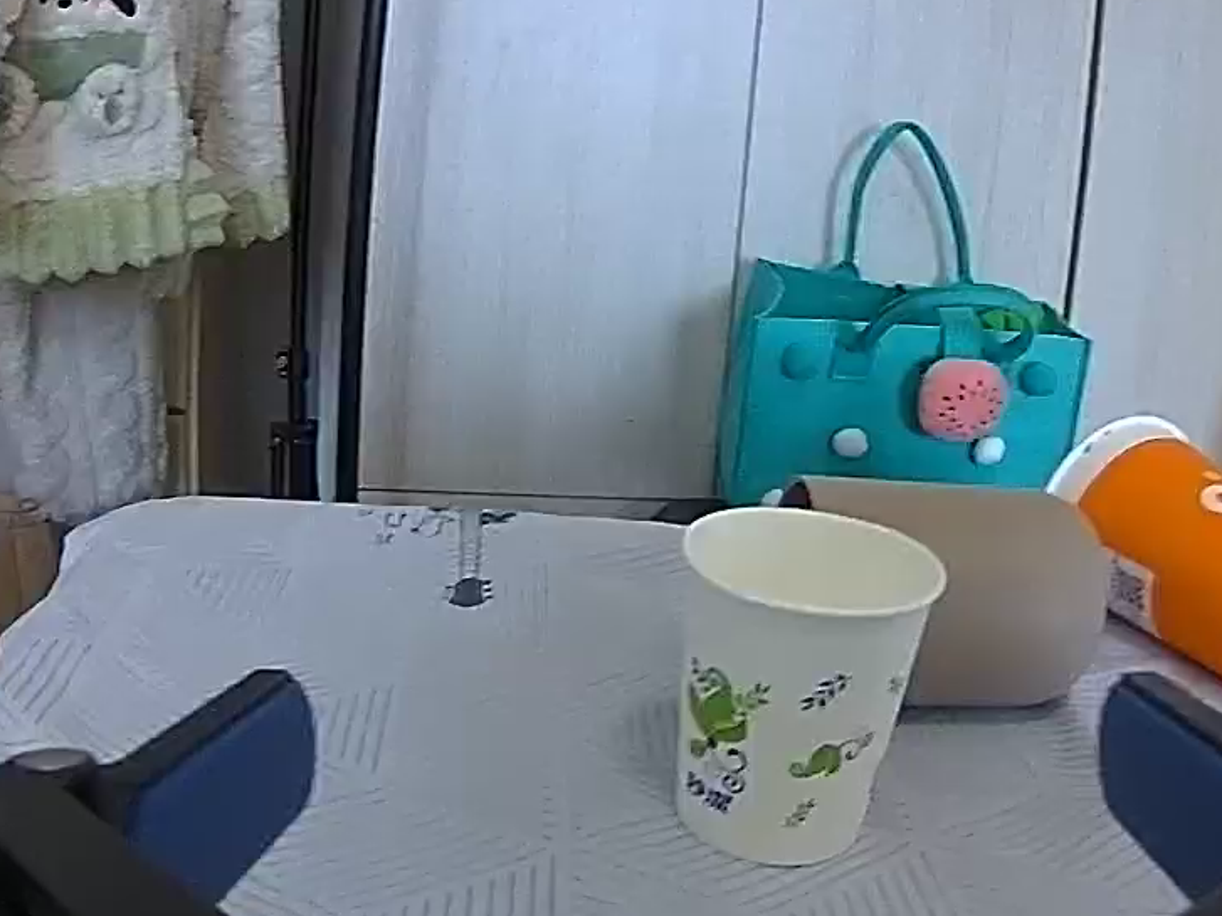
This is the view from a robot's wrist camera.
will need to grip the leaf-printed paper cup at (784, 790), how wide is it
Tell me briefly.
55 millimetres or so.
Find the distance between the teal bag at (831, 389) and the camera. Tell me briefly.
I'd say 986 millimetres.
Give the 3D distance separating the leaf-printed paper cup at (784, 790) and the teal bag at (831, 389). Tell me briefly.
Just about 697 millimetres.
